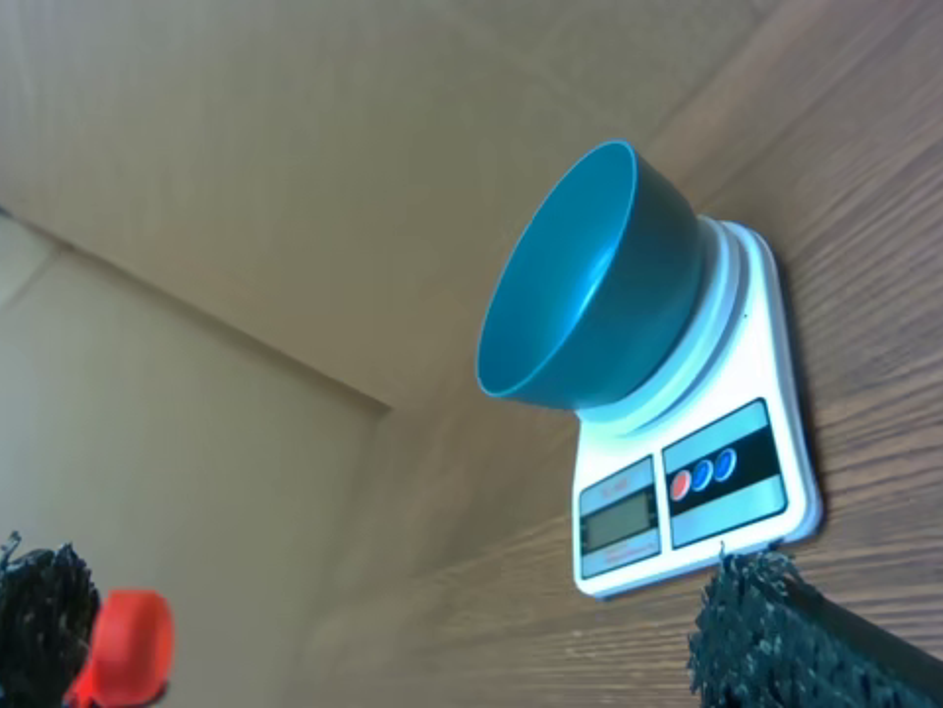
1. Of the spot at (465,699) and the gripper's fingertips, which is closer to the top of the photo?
The gripper's fingertips
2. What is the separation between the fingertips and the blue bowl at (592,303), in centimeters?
Approximately 24.0 centimeters
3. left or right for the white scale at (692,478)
Right
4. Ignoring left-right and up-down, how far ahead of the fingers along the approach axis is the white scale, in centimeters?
Approximately 18.9 centimeters
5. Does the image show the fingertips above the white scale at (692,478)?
No
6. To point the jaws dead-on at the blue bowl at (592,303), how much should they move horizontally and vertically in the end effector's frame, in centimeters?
Right: 9.1 centimeters, then down: 3.6 centimeters
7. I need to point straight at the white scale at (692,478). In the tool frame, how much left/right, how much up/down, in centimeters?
Right: 14.3 centimeters, then down: 11.7 centimeters
